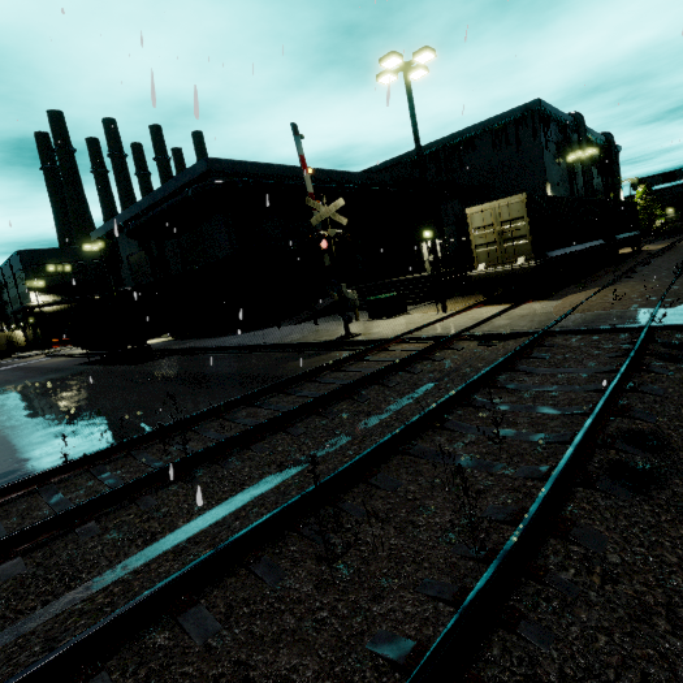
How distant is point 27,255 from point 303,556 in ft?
253

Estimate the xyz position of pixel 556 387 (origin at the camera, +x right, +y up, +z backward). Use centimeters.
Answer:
(343, -72, -649)

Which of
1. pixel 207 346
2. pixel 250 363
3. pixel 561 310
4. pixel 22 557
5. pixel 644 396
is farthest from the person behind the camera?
pixel 207 346

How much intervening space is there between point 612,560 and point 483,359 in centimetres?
651

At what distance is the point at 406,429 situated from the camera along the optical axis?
5.57 m

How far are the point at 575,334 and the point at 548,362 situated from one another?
219 centimetres

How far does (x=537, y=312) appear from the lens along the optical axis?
41.8ft

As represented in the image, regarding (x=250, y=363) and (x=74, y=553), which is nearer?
(x=74, y=553)

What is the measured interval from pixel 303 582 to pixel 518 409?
3.93 meters

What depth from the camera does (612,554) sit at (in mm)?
3003

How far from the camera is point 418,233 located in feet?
107

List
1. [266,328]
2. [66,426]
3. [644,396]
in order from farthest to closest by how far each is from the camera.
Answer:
[266,328]
[66,426]
[644,396]

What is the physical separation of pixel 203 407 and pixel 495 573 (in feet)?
28.3

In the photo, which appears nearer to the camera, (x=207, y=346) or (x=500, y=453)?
(x=500, y=453)

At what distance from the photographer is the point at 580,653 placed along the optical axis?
237 centimetres

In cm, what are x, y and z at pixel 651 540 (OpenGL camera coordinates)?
(235, -150, -309)

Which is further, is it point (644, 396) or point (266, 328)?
point (266, 328)

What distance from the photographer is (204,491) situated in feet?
18.1

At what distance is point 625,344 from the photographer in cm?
791

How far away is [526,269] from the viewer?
15763 millimetres

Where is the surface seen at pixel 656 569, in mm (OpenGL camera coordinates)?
(2191, -1576, -2845)

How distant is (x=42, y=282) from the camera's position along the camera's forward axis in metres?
63.7

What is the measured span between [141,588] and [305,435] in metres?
3.23
